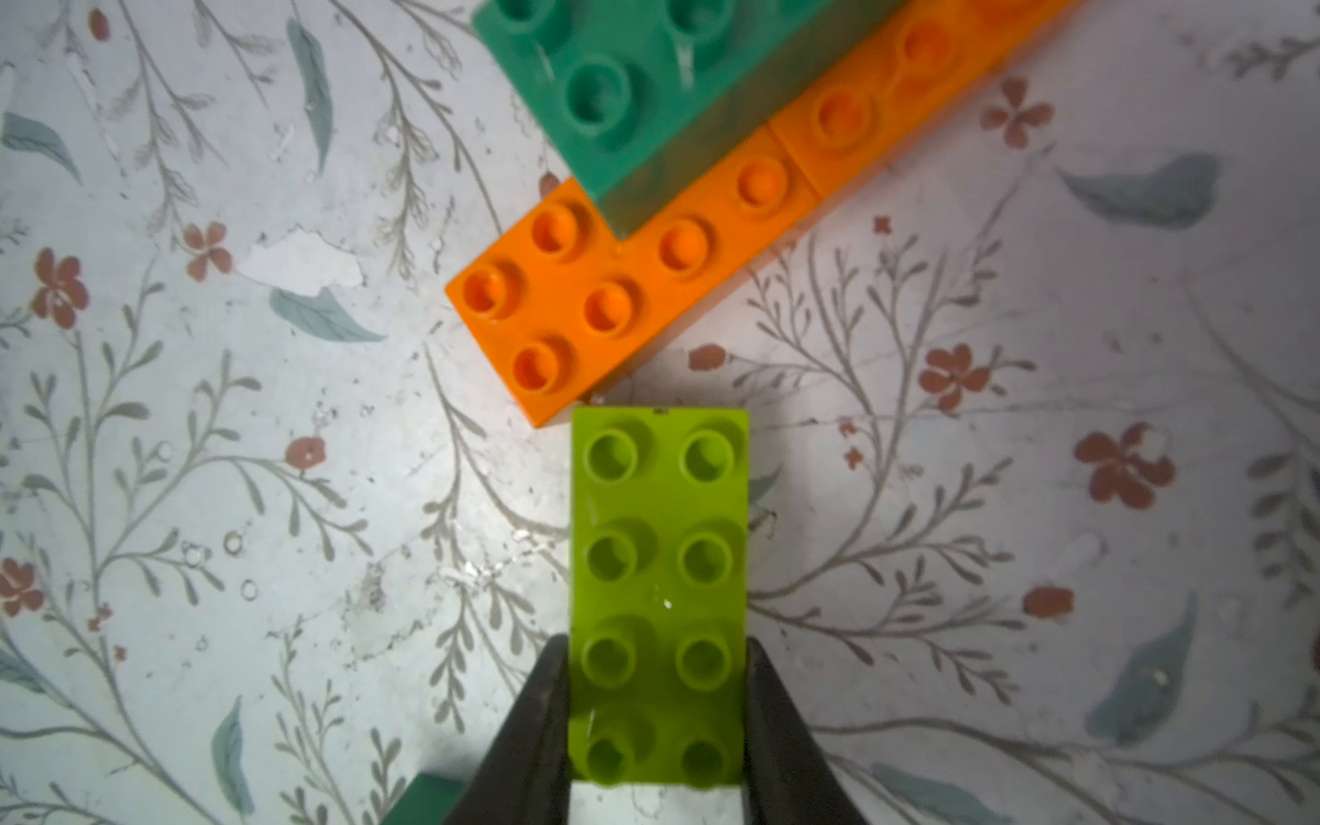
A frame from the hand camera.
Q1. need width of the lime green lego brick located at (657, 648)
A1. My estimate is 3.0 cm.

